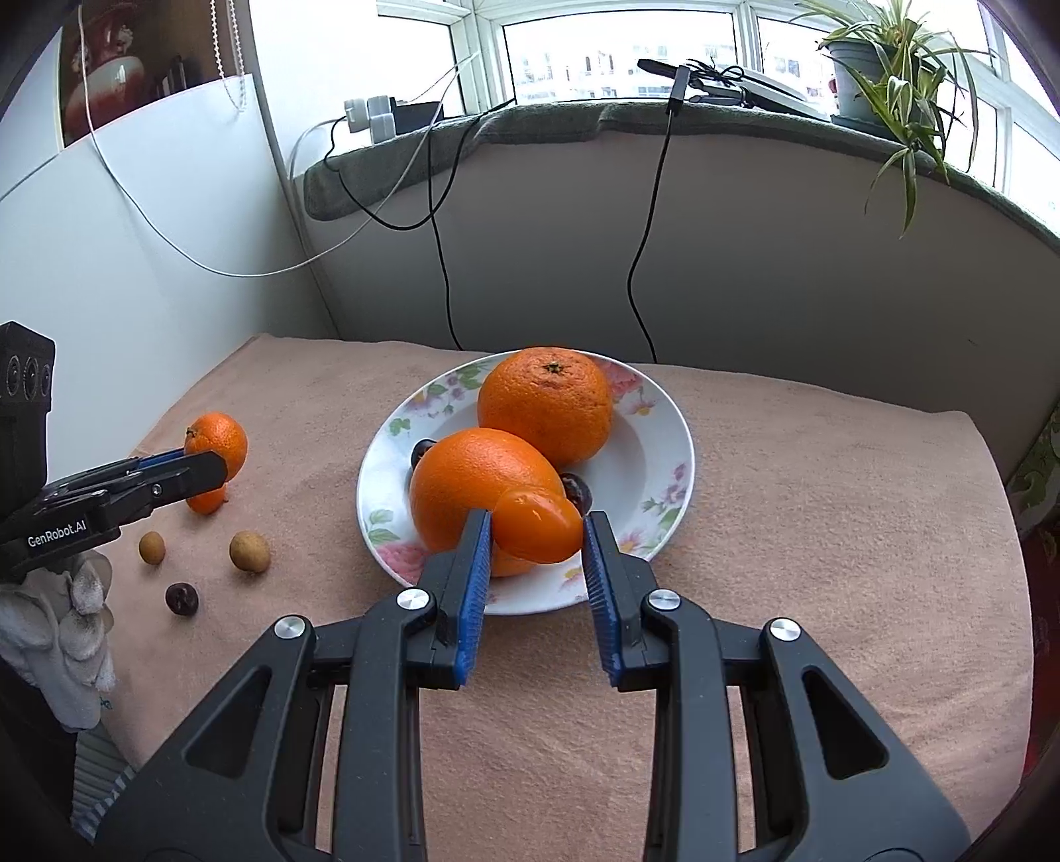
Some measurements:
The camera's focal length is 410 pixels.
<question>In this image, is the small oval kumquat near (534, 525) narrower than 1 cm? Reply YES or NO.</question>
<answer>NO</answer>
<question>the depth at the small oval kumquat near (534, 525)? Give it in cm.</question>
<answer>approximately 11.3 cm</answer>
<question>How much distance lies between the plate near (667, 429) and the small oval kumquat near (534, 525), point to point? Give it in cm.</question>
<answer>approximately 12.6 cm</answer>
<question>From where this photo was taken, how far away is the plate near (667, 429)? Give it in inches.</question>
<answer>approximately 8.4 in</answer>
